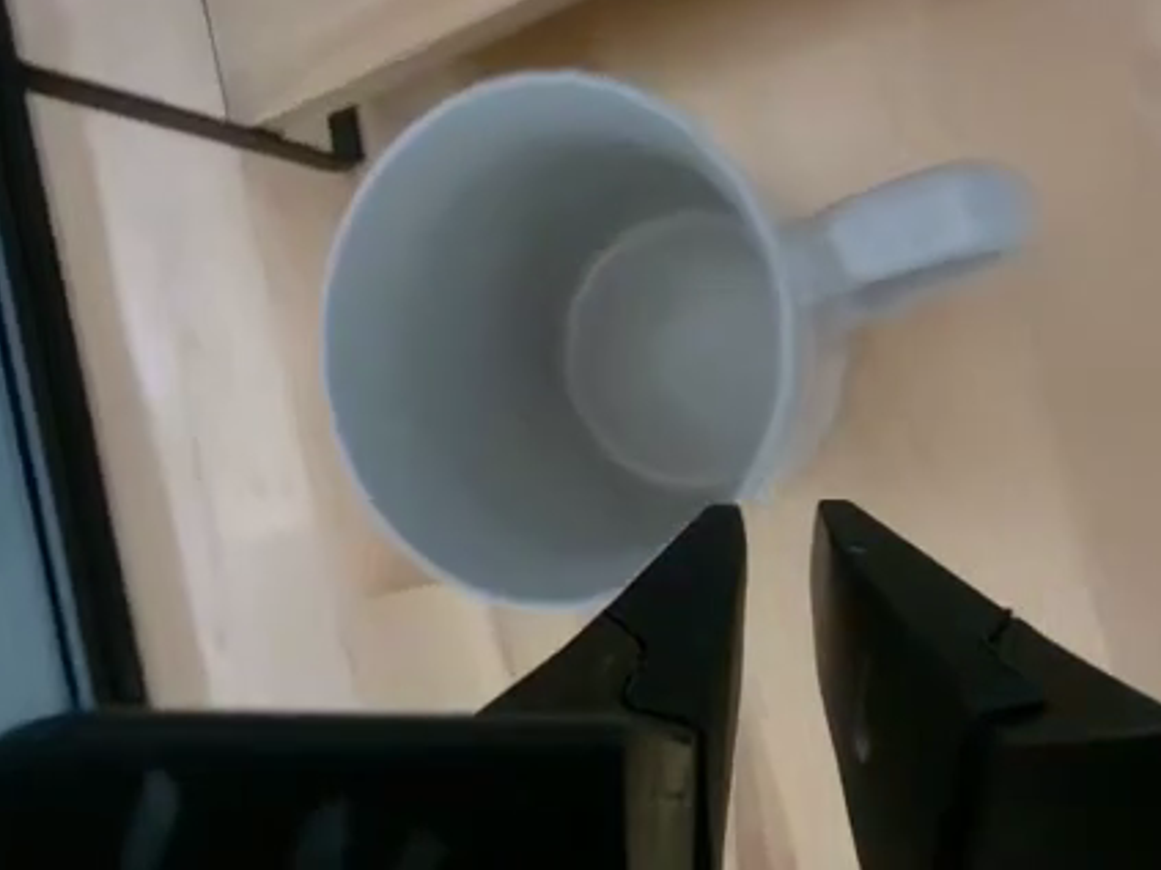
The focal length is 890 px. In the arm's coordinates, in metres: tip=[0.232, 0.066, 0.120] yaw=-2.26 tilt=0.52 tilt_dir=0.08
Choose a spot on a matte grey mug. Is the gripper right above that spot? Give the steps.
Matte grey mug: pixel (591, 322)
Spot straight below the gripper: (928, 467)
Offset right in the image: about -0.097 m
Offset up in the image: about 0.042 m
Image right, in the arm's axes = (cos(yaw), sin(yaw)) = (cos(-2.26), sin(-2.26)) = (-0.636, -0.772)
Image up, in the arm's axes = (-sin(yaw), cos(yaw)) = (0.772, -0.636)
Move = offset right * image right + offset up * image up = -0.097 * (-0.636, -0.772) + 0.042 * (0.772, -0.636) = (0.094, 0.048) m
Goal = tip + move = (0.232, 0.066) + (0.094, 0.048) = (0.326, 0.114) m
Distance to move = sqrt(0.094^2 + 0.048^2) = 0.106 m
Lined up (within 0.02 m)? 0.106 >= 0.02, so no
